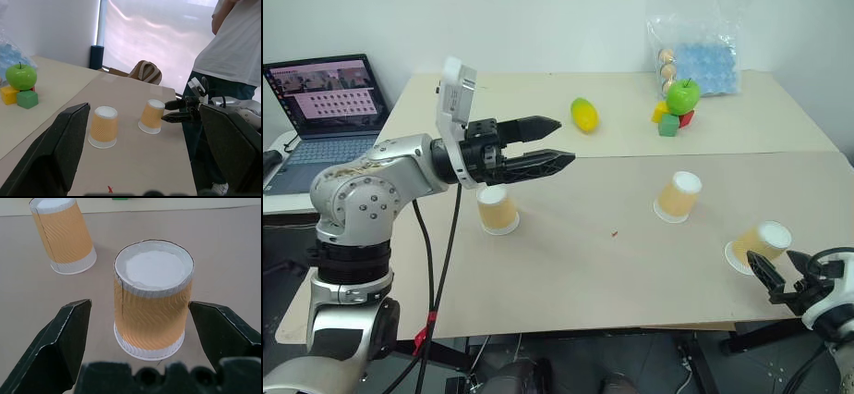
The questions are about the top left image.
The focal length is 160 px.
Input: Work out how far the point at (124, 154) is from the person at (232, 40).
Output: About 33.0 inches.
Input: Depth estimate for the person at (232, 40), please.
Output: About 32.9 inches.
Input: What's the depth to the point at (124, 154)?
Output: About 14.8 inches.
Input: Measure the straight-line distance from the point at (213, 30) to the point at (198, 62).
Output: About 8.2 inches.
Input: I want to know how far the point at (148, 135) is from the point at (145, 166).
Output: About 4.5 inches.
